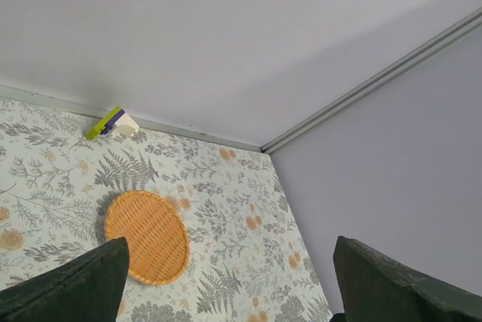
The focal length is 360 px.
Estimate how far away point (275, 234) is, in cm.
101.3
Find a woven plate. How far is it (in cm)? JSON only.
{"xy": [143, 220], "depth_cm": 65.8}
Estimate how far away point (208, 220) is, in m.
0.817
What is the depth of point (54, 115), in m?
0.622
